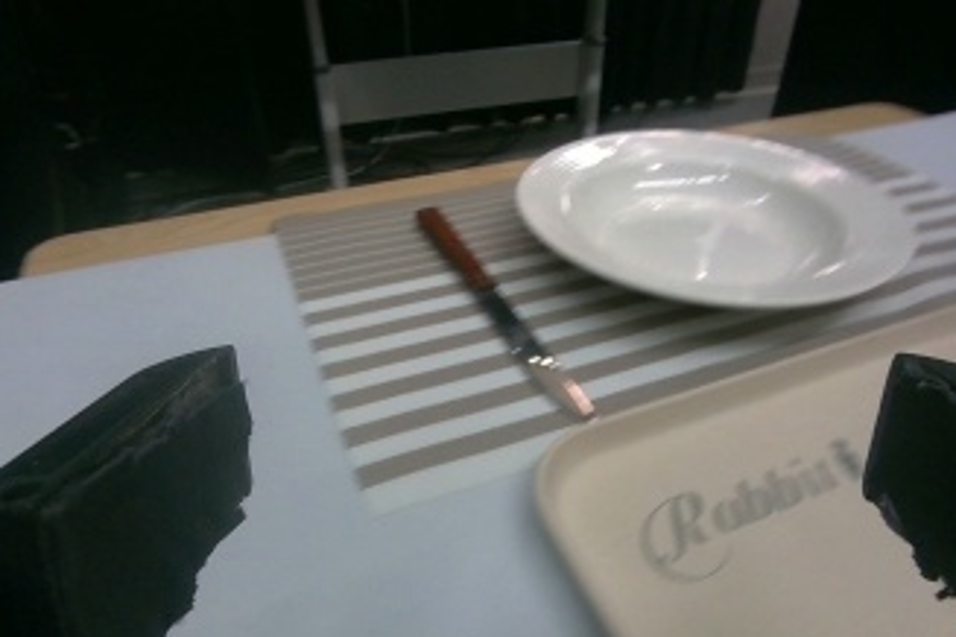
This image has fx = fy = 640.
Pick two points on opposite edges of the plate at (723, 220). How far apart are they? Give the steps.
Actual span: about 20.5 cm
Edge pixels: (524, 219), (904, 219)
Span in pixels = 904 - 524 = 380 px
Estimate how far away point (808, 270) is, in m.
0.335
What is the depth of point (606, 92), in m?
2.359
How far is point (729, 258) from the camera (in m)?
0.361
